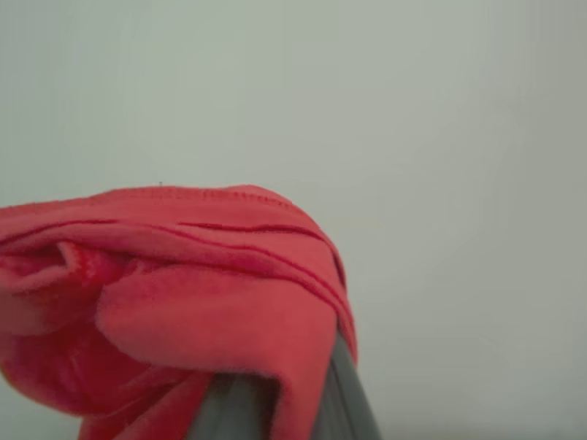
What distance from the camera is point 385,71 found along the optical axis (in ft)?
1.495

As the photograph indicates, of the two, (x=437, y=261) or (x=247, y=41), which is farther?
(x=437, y=261)

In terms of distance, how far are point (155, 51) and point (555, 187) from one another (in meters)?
0.564

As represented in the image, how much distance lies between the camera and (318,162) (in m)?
0.464

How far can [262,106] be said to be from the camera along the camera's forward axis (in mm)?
437

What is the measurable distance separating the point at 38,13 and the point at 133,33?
0.319 ft

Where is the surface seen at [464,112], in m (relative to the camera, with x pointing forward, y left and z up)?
(0.481, -0.226, 0.145)

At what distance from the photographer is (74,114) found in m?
0.397

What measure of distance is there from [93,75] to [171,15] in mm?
110

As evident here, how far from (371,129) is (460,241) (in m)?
0.209

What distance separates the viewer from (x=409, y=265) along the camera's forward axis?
511 millimetres

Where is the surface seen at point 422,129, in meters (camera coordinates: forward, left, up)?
(0.479, -0.169, 0.121)

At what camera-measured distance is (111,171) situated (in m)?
0.416

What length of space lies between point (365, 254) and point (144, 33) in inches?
14.92

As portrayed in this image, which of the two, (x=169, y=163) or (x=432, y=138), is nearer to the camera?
(x=169, y=163)

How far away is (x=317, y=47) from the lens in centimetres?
43.5

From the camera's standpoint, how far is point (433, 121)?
479 mm

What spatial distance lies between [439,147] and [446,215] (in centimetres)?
9.5

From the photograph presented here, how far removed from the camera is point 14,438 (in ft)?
1.479

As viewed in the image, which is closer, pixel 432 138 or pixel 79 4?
pixel 79 4

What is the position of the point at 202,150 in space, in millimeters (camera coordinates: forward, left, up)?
(433, 112, 84)
